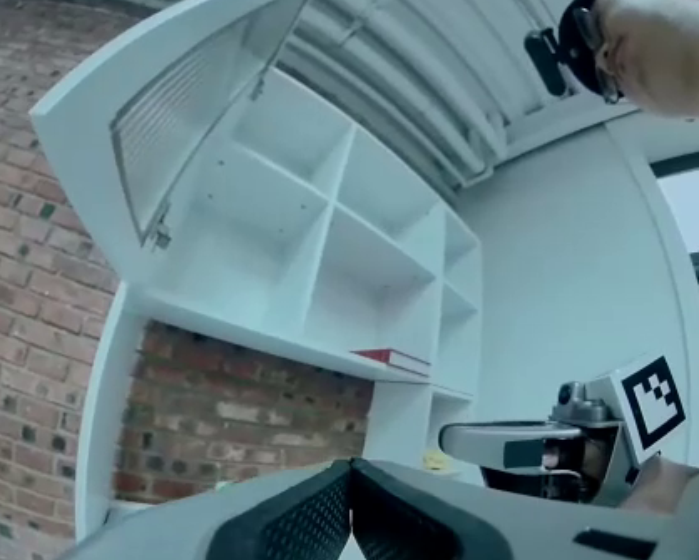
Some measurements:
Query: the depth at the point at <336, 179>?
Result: approx. 596 mm
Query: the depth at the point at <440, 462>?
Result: approx. 601 mm
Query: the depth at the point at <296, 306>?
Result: approx. 473 mm
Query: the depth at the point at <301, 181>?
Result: approx. 530 mm
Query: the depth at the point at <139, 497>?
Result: approx. 354 mm
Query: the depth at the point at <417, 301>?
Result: approx. 777 mm
